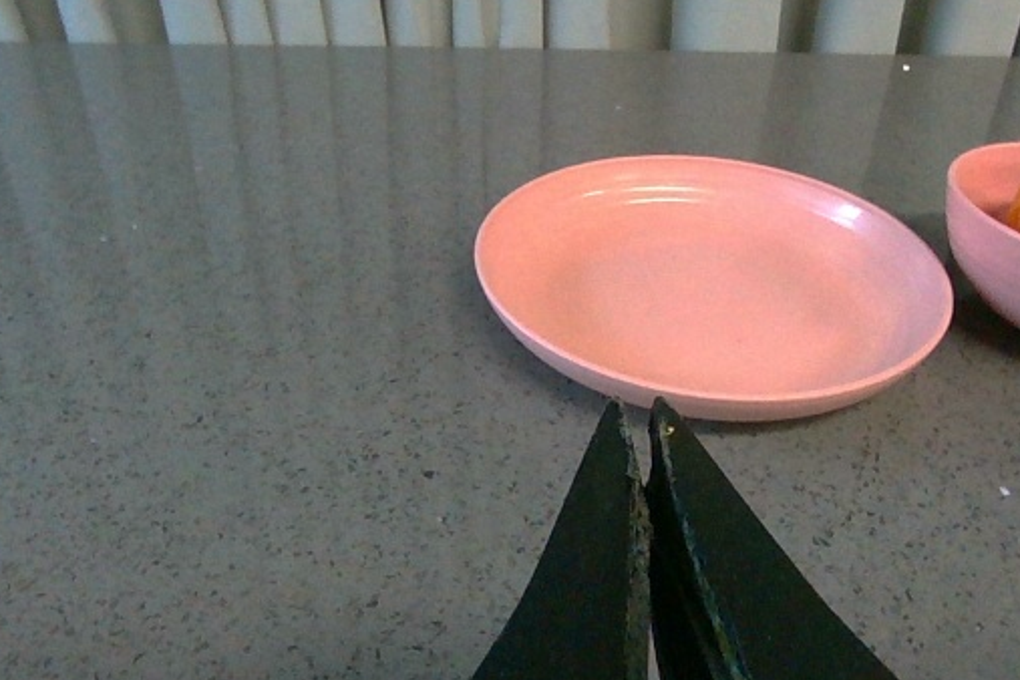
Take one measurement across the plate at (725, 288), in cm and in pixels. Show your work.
Actual span ≈ 18.1 cm
Edges: (476, 254), (948, 321)
Span in the image = √((948 − 476)² + (321 − 254)²) = 477 px
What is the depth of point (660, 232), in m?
0.395
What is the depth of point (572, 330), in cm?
32.3
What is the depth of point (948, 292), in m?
0.307
